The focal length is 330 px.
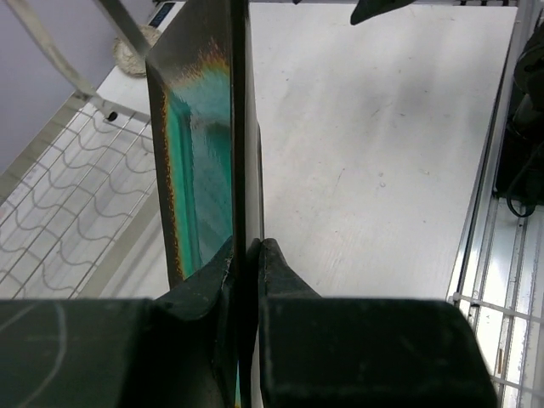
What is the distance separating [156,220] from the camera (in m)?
0.497

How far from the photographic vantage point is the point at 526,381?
0.304m

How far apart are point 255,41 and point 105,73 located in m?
0.337

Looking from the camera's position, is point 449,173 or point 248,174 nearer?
point 248,174

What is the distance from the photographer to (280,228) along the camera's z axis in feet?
1.434

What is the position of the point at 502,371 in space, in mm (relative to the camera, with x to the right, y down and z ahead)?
(224, 156, 312)

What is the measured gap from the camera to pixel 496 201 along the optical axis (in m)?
0.382

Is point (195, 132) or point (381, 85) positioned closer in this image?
point (195, 132)

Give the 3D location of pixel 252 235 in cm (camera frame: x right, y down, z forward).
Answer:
(-0.4, 1.0, 11.7)

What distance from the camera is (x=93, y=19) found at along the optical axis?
2.245ft

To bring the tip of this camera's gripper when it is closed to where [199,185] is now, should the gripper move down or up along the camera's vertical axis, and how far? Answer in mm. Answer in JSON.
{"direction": "up", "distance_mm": 28}

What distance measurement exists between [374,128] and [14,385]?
19.08 inches

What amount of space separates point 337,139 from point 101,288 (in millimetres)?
369

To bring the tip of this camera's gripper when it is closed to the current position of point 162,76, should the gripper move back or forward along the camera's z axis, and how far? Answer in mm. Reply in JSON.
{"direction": "forward", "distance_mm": 70}

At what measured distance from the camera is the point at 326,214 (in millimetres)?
428

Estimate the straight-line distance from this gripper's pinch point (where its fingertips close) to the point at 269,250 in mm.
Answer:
27

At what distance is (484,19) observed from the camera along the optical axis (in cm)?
49.5

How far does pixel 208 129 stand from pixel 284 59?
47.4cm

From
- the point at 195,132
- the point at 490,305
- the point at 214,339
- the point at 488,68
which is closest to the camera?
the point at 214,339

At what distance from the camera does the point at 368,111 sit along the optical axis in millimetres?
479

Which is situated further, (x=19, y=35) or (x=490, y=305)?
(x=19, y=35)

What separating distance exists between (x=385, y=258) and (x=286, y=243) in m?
0.120

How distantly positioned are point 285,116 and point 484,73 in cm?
28.1

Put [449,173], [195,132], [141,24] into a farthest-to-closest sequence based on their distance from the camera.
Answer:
1. [141,24]
2. [449,173]
3. [195,132]

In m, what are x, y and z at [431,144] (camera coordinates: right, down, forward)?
(0.215, -0.081, 0.430)

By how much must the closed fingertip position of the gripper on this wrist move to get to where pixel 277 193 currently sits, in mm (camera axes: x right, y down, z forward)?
(22, -36, 311)

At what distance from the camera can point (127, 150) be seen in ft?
1.902
